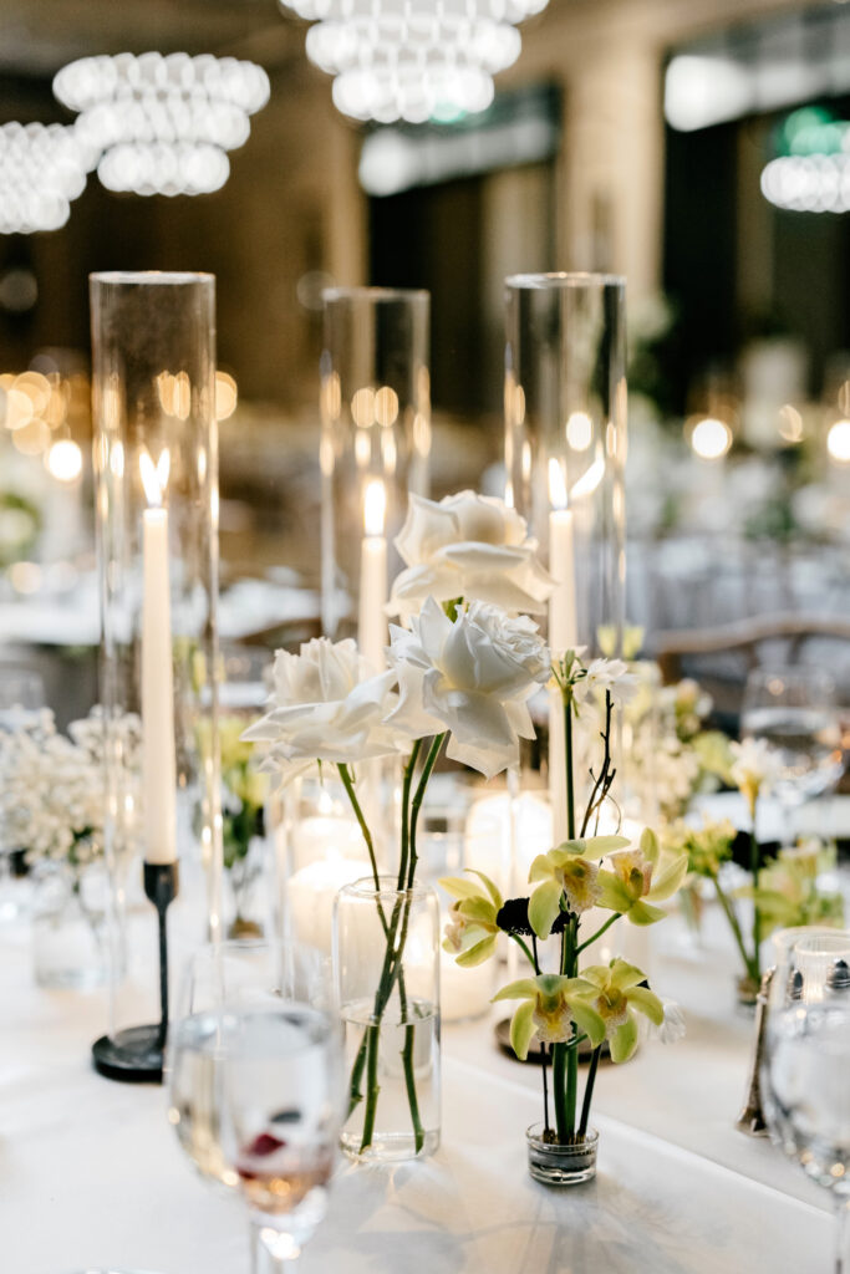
Between the metal object on table near (148, 1039) and the flower arrangement near (417, 717), the one closer to the camera is the flower arrangement.
Measured in 3D, the distance from the glass cylinder candle holder near (161, 611) to the wine glass near (795, 729) is 40.7 cm.
The actual distance between the flower arrangement near (417, 717) and point (510, 562) is close to 8.4 cm.
From the lens, the small glass vase near (390, 1017) is about 106.3 cm away.
Behind point (432, 561), at a greater camera distance, sits point (194, 465), by 17.5 cm.
